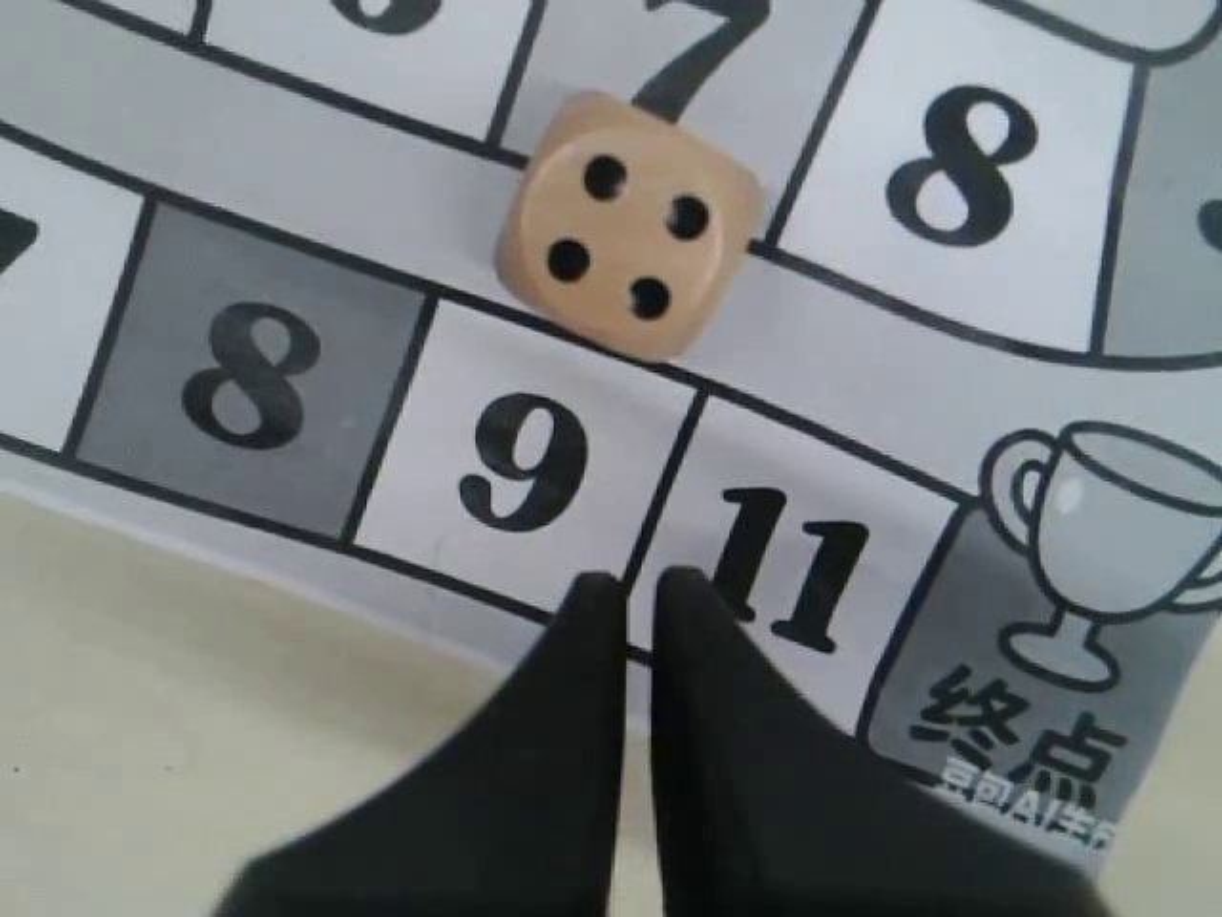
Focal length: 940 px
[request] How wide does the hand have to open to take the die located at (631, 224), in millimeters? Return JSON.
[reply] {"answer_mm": 29}
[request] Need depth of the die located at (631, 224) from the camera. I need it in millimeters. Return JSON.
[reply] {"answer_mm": 120}
